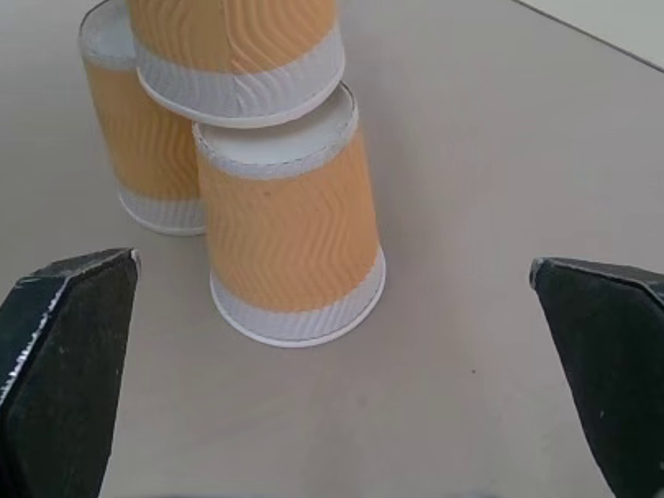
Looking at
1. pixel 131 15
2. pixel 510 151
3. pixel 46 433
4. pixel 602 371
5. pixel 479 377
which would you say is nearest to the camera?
pixel 46 433

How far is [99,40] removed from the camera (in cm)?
24.2

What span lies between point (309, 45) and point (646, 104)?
21.7cm

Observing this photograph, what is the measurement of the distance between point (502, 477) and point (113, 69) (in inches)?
7.68

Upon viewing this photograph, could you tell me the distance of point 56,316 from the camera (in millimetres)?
68

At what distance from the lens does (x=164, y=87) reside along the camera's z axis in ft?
0.627

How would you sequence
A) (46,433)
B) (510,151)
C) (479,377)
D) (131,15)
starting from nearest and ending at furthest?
(46,433) < (131,15) < (479,377) < (510,151)

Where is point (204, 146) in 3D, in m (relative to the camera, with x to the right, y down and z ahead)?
(-0.040, -0.032, 0.200)

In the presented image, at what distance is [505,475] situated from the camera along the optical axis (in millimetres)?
211

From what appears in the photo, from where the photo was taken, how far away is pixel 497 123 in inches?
12.69

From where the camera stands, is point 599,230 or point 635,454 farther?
point 599,230

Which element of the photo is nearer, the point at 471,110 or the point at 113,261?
the point at 113,261

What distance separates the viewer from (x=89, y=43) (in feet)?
0.789

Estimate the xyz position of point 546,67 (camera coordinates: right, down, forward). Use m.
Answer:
(0.114, -0.097, 0.350)

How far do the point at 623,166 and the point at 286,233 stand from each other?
0.577 ft

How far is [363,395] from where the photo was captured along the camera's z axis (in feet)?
0.762

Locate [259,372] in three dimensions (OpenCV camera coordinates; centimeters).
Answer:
(-2.7, 4.6, 23.9)

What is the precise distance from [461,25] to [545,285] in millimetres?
314

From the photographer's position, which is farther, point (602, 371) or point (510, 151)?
point (510, 151)

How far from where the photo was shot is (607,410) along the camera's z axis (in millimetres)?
85

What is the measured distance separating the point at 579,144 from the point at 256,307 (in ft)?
0.577

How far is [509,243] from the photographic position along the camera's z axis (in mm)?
273

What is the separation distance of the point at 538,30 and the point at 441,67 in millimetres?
66
